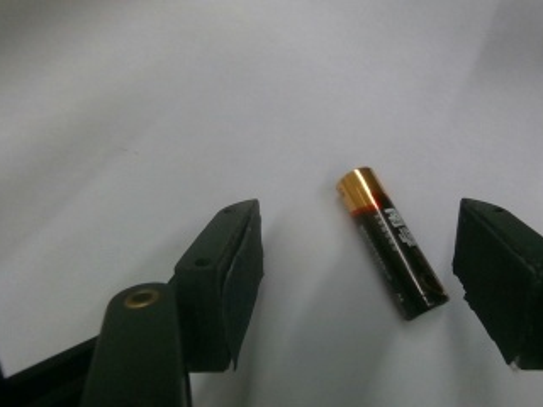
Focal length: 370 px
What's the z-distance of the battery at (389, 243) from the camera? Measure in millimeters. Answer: Maybe 112 millimeters.
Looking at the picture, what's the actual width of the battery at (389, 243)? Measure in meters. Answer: Around 0.014 meters across.
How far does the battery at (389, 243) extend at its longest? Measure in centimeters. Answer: About 4.9 centimeters, I think.
